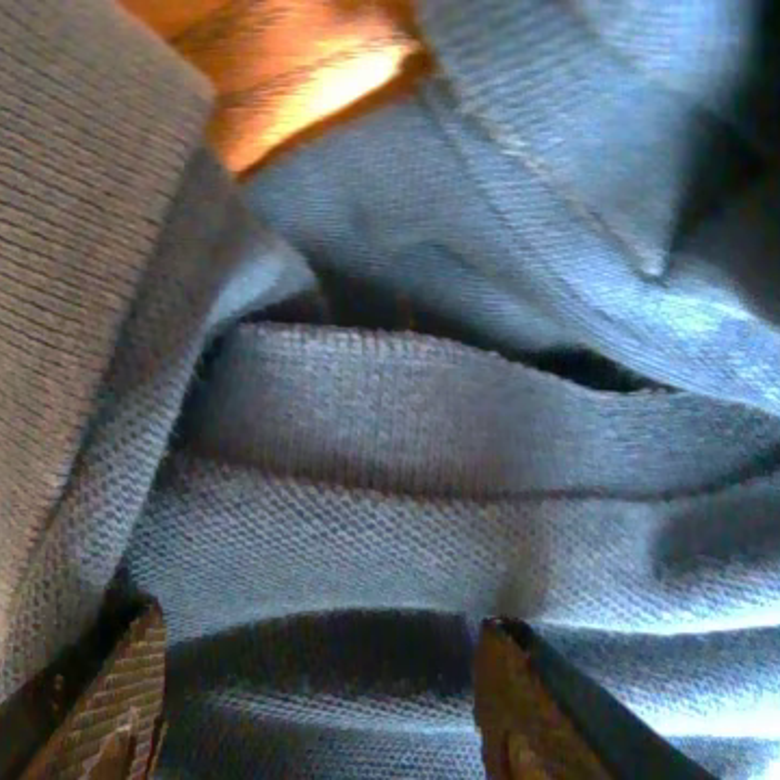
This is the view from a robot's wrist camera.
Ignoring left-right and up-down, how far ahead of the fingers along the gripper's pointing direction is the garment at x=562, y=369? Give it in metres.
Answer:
The garment at x=562, y=369 is 0.040 metres ahead.
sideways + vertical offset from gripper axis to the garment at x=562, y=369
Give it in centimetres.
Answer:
Move 4.2 centimetres to the right and 2.2 centimetres up.
